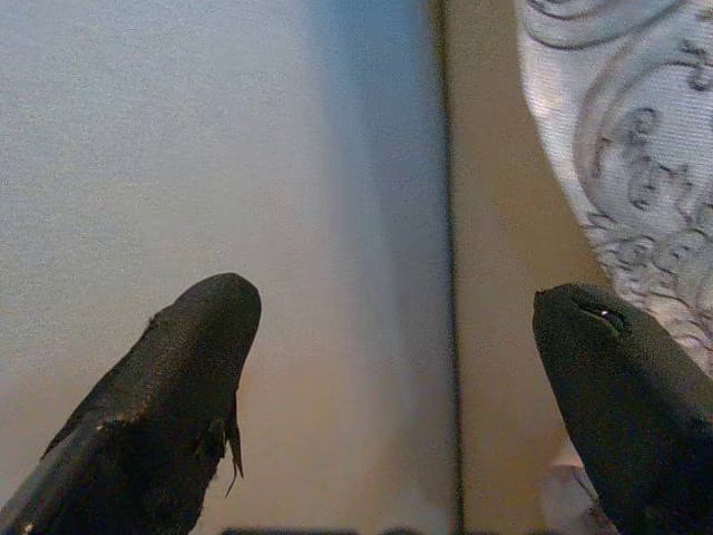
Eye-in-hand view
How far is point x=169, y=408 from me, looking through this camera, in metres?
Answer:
0.064
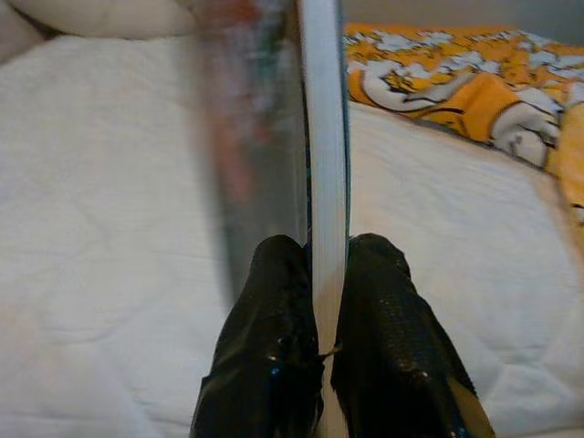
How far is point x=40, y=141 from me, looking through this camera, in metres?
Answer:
0.555
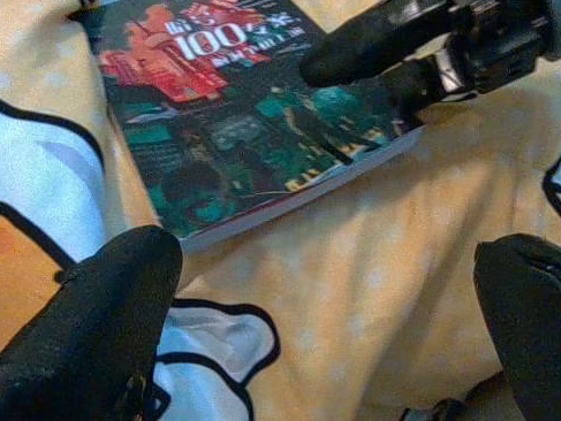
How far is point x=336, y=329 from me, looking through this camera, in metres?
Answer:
0.248
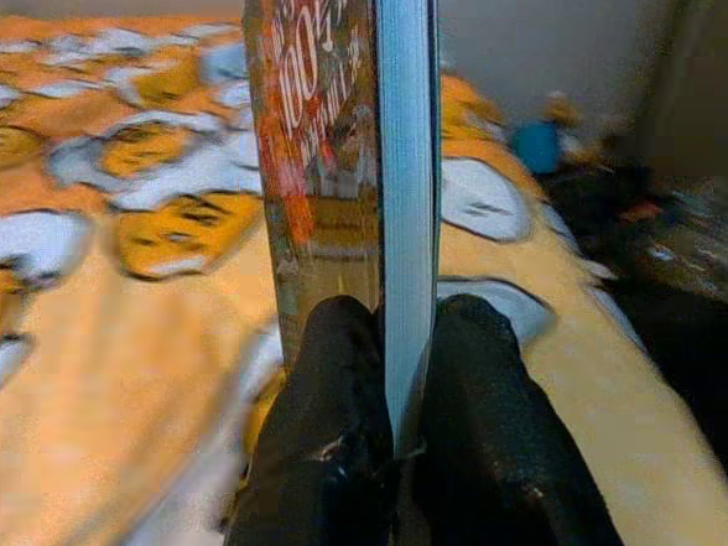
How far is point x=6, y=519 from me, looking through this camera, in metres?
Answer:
0.209
